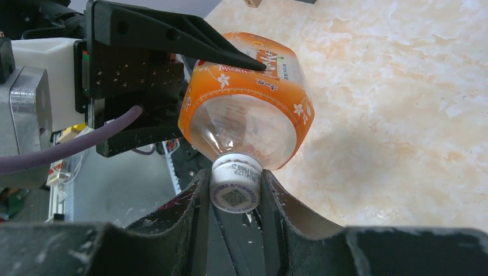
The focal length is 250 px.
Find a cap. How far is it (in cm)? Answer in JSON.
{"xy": [235, 187], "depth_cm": 12.8}
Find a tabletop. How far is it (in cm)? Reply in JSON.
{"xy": [403, 86], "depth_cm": 32.4}
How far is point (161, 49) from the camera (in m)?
0.17
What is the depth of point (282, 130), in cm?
16.8
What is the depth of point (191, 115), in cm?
17.0
